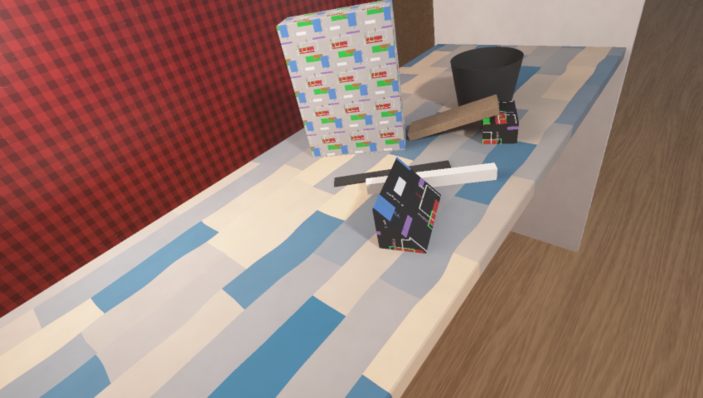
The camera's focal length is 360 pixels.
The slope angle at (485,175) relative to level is 90°.
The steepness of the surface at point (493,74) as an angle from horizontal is 81°.
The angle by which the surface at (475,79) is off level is 81°.
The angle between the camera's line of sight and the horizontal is 36°.
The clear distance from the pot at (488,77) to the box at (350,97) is 12.2 cm.
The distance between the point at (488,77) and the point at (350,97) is 26.2 cm.
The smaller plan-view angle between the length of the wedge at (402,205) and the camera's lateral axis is 70°.
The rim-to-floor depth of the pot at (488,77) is 9.1 cm.
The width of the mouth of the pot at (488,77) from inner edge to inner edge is 13.3 cm.
